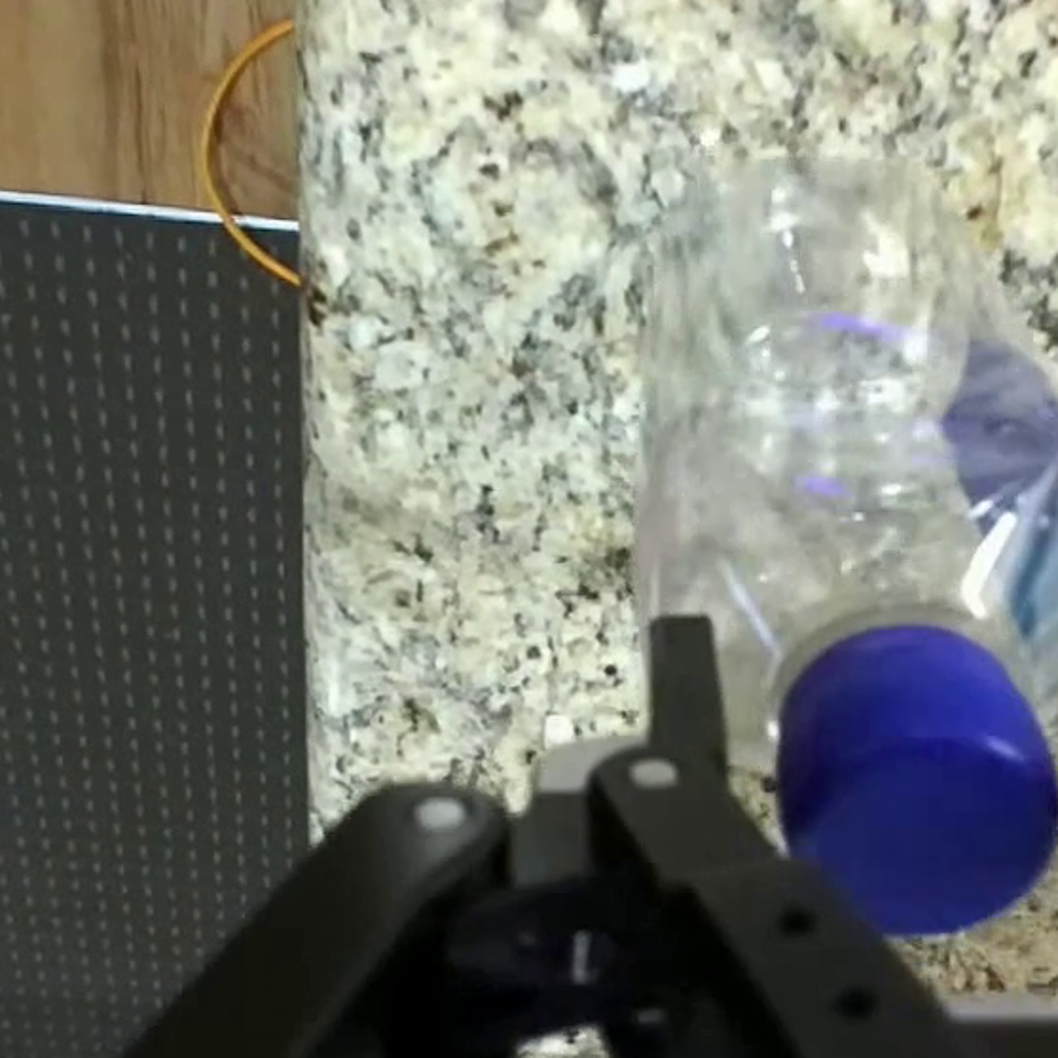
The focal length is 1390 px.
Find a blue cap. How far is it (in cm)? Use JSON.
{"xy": [916, 776], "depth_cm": 14.0}
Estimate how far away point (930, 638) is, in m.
0.153
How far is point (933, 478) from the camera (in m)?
0.174
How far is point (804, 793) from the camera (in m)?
0.145
